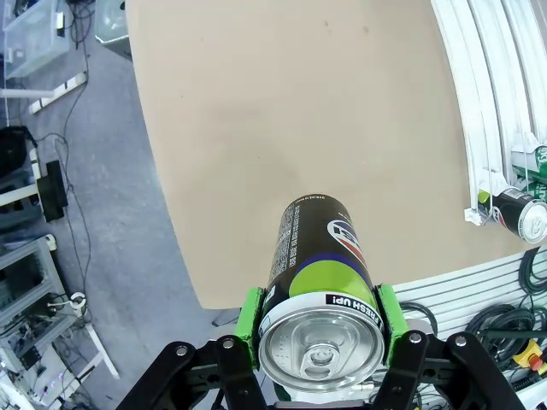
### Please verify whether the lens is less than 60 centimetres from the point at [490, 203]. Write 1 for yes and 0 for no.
1

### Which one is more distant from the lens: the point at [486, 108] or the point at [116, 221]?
The point at [116, 221].

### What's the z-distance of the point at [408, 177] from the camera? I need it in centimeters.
Approximately 43.3 centimetres.

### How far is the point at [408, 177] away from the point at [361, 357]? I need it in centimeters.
Approximately 38.1 centimetres.

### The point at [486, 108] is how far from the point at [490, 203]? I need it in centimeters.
Approximately 14.8 centimetres.

